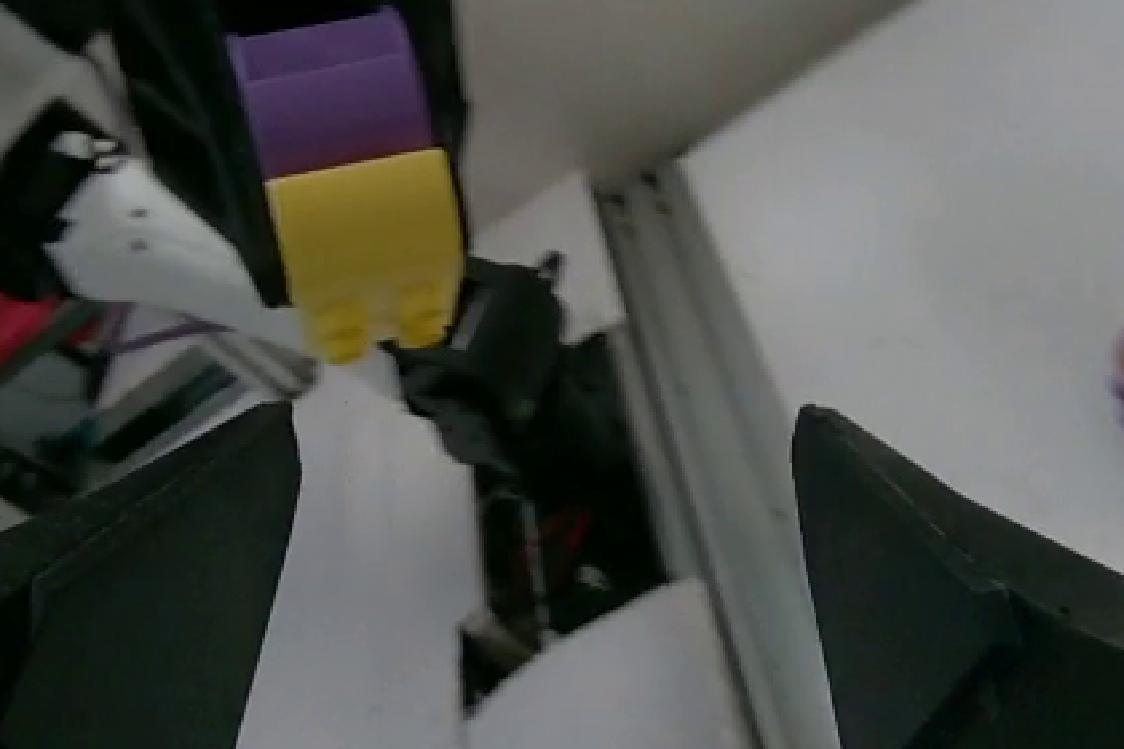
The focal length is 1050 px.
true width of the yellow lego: 0.034 meters
